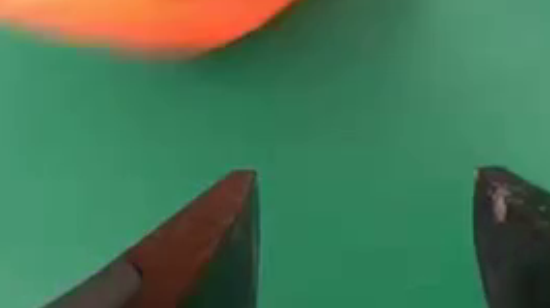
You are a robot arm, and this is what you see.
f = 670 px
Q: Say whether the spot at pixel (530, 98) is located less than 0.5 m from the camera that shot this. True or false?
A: True
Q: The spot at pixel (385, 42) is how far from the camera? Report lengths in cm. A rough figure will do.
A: About 30 cm
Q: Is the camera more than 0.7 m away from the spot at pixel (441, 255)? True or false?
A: False
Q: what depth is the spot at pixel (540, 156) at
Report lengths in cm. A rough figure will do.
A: About 27 cm
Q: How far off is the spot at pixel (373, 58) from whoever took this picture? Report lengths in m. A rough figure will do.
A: About 0.30 m
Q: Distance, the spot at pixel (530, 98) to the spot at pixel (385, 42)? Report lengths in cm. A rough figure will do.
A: About 7 cm
